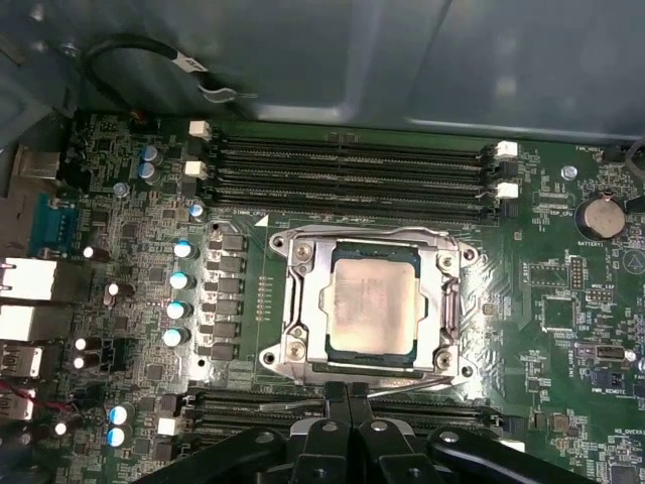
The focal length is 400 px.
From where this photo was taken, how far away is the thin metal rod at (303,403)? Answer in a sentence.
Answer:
In this image, the depth of the thin metal rod at (303,403) is roughly 18.0 cm.
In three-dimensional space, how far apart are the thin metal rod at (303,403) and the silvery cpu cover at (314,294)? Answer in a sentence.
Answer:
Going straight from the thin metal rod at (303,403) to the silvery cpu cover at (314,294) covers 4.9 cm.
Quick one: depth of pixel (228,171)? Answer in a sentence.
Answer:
The distance between the camera and pixel (228,171) comes out to 20.0 cm.
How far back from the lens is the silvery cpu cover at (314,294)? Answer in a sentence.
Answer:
The camera depth at the silvery cpu cover at (314,294) is 18.8 cm.
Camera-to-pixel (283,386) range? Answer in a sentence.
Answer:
Seen from the camera, pixel (283,386) lies at a depth of 18.7 cm.
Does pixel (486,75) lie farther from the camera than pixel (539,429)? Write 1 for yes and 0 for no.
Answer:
0
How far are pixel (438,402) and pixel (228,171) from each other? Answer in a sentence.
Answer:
Pixel (438,402) and pixel (228,171) are 15.1 cm apart.
